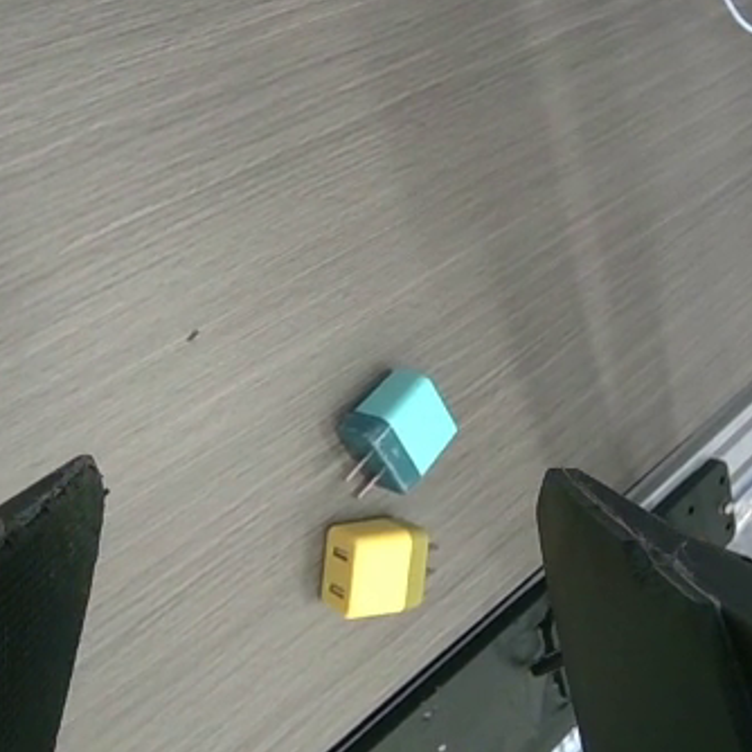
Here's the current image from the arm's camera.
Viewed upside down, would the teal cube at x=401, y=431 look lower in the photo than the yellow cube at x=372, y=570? yes
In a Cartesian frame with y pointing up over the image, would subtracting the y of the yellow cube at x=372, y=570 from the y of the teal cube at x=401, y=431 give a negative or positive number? positive
